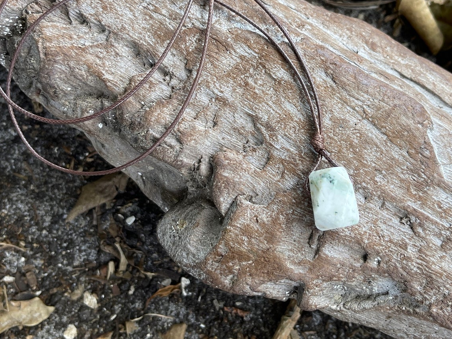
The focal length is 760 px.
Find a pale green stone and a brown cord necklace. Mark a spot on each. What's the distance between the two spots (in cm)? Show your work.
Pale green stone: pixel (333, 198), depth ~ 26.0 cm
Brown cord necklace: pixel (316, 179), depth ~ 26.4 cm
Difference across the image ~ 0.8 cm
Depth difference = 26.4 - 26.0 = 0.4 cm
Total distance = sqrt(difference across the image**2 + depth difference**2) = sqrt(0.8**2 + 0.4**2) = 0.9 cm
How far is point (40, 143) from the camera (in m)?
0.319
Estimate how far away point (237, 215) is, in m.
0.264
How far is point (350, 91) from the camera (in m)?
0.282
